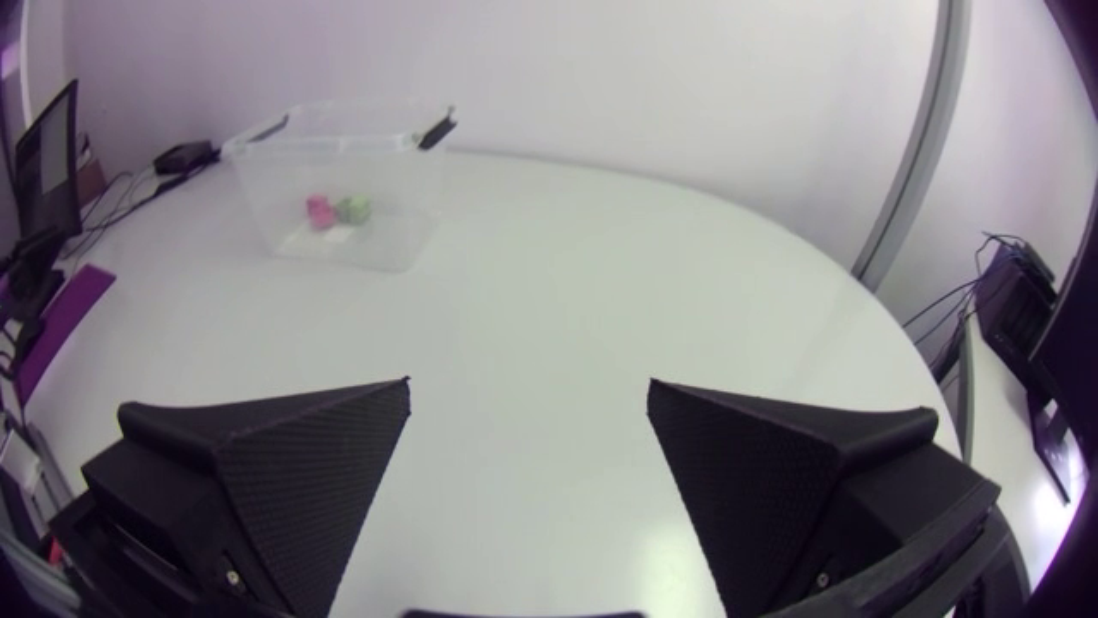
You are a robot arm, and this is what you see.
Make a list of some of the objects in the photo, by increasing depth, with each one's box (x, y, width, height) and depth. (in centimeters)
1. clear plastic box: [221, 100, 232, 171], 35.5 cm
2. green block: [335, 196, 36, 29], 40.8 cm
3. pink block: [307, 196, 29, 34], 41.2 cm

